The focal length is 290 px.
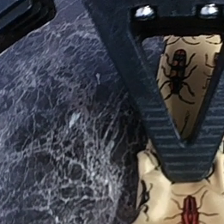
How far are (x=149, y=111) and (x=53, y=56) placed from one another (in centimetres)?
10.0

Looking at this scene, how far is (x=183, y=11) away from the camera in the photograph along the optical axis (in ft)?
0.292

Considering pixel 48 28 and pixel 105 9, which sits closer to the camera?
pixel 105 9

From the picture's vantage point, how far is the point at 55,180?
0.426 ft

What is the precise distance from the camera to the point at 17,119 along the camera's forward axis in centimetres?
15.5

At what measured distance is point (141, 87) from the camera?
0.101 meters

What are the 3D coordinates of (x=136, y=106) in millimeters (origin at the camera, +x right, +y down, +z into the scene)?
(9, -2, 104)

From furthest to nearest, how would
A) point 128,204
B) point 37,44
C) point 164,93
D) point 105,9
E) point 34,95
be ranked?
point 37,44, point 34,95, point 164,93, point 128,204, point 105,9

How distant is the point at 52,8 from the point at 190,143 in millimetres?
84

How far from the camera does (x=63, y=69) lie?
173mm

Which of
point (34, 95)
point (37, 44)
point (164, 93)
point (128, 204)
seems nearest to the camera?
point (128, 204)

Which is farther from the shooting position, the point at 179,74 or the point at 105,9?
the point at 179,74

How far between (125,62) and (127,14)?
16 mm

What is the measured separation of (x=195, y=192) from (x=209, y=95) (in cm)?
3.5

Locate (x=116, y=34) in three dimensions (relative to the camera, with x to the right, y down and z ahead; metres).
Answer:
(0.001, -0.025, 0.096)

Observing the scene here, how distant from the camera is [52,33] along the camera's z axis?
19.8cm

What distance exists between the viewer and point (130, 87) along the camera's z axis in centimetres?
10.2

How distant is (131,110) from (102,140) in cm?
2.2

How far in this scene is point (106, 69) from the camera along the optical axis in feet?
0.552

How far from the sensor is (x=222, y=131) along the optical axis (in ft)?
0.329

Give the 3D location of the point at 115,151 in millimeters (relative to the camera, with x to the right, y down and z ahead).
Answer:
(2, 18, 135)

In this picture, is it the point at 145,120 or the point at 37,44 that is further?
the point at 37,44

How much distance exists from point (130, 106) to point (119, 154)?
0.028m
